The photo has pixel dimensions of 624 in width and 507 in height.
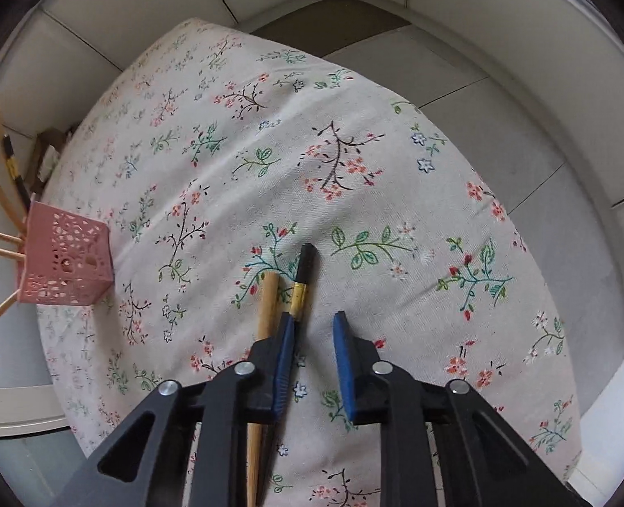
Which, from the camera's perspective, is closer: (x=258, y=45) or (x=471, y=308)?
(x=471, y=308)

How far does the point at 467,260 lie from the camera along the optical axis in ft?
0.362

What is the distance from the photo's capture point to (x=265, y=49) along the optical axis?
19.0cm

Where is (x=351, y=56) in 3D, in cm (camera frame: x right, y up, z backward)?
(10.4, 53.3, -52.2)

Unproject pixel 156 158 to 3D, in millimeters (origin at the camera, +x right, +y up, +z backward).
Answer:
(-145, 89, -191)

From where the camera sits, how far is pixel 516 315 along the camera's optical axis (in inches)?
3.82

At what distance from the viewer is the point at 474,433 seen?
0.145ft

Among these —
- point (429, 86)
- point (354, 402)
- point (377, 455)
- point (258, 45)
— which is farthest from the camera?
point (429, 86)

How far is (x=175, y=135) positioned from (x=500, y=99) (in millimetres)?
681

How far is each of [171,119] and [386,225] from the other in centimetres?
22.5

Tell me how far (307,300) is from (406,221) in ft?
0.217

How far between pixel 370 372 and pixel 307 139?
0.441 ft

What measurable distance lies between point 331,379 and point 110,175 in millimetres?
307

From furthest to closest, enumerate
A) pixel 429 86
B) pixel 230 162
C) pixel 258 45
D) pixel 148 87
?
pixel 429 86 → pixel 148 87 → pixel 258 45 → pixel 230 162

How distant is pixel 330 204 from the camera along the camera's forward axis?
13.6cm

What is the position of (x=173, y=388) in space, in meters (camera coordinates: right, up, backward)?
(-0.044, -0.042, -0.062)

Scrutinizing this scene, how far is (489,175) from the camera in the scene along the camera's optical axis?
0.394m

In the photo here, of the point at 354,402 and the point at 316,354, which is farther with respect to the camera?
the point at 316,354

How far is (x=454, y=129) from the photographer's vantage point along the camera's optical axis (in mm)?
425

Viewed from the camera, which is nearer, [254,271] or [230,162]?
[254,271]

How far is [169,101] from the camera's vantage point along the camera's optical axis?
0.670 feet

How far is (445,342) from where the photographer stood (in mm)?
107

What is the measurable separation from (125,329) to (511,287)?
0.925 ft
